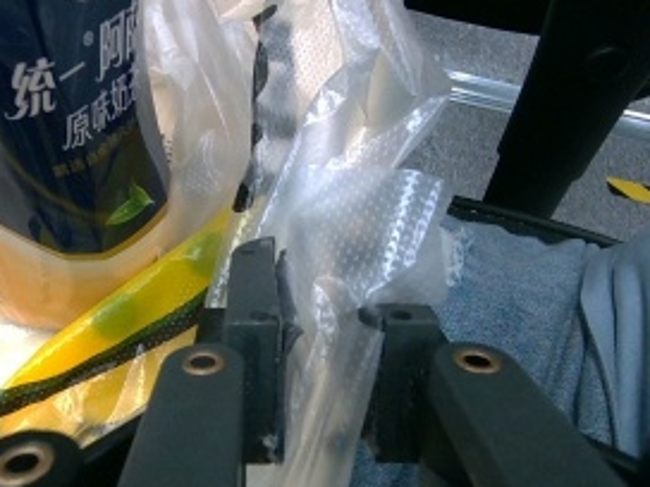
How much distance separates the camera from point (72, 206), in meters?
0.096 meters.
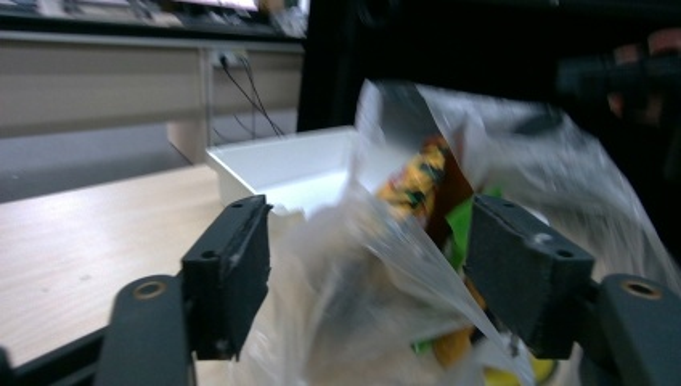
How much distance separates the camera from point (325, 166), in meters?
0.654 meters.
